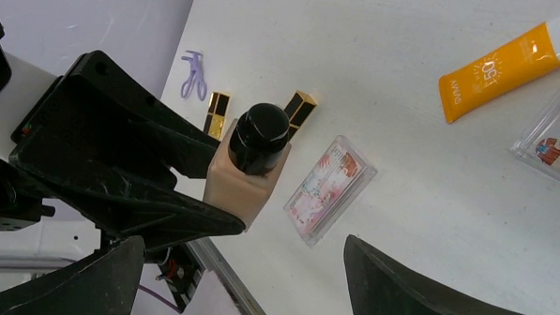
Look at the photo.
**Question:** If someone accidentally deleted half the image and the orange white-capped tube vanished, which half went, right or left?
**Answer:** right

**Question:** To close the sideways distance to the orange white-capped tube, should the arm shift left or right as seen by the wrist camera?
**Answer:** right

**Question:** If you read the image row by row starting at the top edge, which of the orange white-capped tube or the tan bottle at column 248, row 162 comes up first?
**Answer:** the orange white-capped tube

